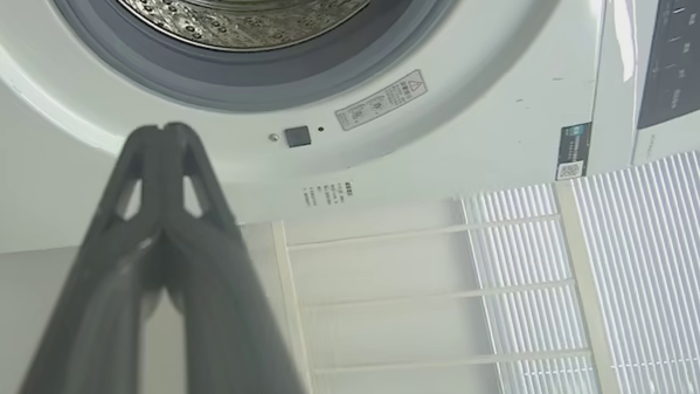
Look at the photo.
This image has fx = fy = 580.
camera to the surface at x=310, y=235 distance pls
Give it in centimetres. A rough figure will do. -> 203 cm
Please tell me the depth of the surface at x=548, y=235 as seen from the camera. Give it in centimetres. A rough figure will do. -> 184 cm
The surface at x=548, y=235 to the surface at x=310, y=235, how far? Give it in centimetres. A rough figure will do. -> 70 cm
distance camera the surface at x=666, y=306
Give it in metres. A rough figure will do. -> 1.81 m
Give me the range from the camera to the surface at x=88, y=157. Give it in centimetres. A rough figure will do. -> 52 cm
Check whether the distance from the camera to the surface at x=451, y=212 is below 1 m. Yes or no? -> no
